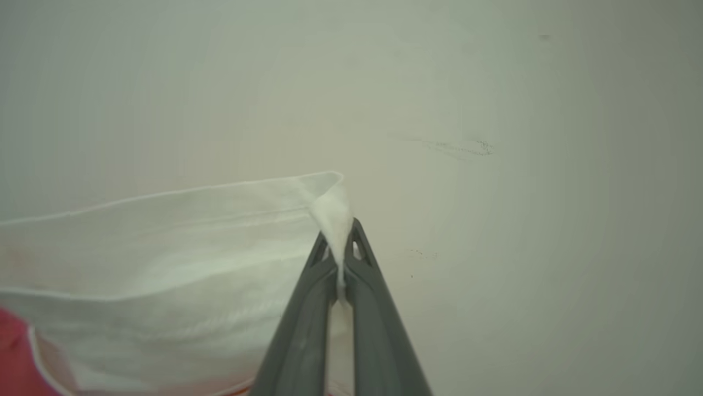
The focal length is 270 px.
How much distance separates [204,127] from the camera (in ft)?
1.12

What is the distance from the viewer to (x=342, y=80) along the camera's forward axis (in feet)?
1.06

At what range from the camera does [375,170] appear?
1.097 feet

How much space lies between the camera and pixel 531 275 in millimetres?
305

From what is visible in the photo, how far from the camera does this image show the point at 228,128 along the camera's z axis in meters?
0.34

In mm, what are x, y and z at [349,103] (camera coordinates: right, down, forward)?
(-4, -140, 327)

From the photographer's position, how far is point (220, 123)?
340 millimetres

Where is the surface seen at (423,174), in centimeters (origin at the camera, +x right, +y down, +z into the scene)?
(8.9, -5.6, 33.6)

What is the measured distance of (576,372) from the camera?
28.2 cm

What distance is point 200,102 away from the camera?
13.33 inches

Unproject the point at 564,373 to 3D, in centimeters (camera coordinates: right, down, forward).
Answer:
(23.2, 16.9, 28.3)

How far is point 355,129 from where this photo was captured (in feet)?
1.08
